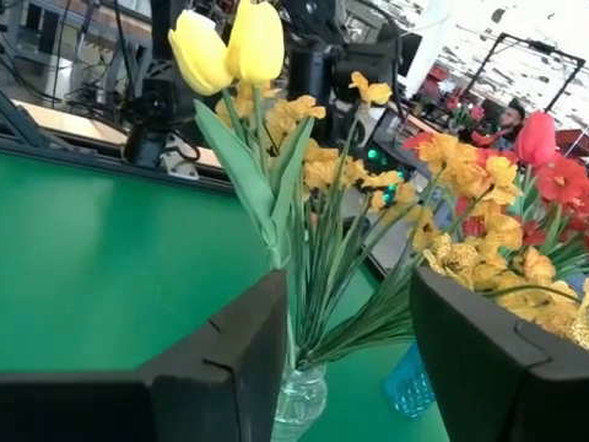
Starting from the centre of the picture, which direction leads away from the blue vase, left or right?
Left

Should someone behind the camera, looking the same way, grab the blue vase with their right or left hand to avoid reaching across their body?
Right

